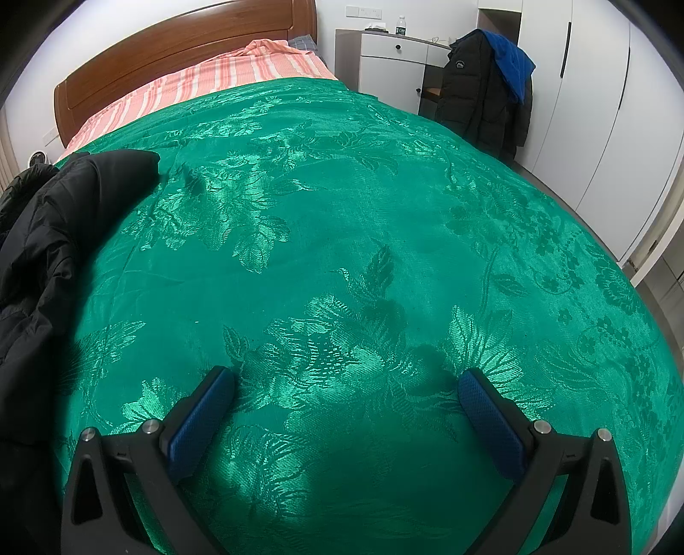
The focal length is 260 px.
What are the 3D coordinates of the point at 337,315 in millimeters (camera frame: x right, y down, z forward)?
(-3, 9, 123)

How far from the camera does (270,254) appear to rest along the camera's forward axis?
0.473 feet

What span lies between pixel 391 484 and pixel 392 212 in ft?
0.51

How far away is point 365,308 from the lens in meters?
0.13

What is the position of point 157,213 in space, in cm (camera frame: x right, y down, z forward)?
(-15.0, -6.6, 17.1)

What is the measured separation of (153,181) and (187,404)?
0.806 ft

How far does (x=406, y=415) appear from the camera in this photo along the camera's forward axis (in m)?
0.10

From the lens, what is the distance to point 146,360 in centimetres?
10.1

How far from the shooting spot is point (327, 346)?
113mm

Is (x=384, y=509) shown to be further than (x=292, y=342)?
No

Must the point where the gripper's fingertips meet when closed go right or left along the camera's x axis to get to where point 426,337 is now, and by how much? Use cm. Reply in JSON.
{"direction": "right", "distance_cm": 3.8}

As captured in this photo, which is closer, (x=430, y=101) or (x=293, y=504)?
(x=293, y=504)

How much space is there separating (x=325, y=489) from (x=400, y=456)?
31mm

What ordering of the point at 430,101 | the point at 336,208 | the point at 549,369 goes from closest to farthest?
the point at 549,369 < the point at 336,208 < the point at 430,101

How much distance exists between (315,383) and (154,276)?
0.12 m

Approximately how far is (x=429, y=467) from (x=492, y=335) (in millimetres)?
73

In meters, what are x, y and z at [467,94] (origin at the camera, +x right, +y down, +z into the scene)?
(0.729, -1.169, 1.090)

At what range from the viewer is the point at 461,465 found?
0.270 feet

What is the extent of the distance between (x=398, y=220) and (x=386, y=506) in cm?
15.7

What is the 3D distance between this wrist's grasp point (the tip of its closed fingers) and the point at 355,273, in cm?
4.9

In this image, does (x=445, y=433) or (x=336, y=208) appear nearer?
(x=445, y=433)

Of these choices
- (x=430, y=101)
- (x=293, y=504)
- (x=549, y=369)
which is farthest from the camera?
(x=430, y=101)

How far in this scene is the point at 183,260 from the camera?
0.14 meters

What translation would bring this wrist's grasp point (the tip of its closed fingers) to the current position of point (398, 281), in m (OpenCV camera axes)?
(0.028, -0.044, 0.007)

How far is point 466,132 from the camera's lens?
4.123ft

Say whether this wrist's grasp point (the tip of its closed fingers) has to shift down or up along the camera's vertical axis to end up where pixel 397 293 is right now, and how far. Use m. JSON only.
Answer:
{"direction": "up", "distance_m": 0.037}

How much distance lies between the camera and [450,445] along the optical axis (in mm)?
88
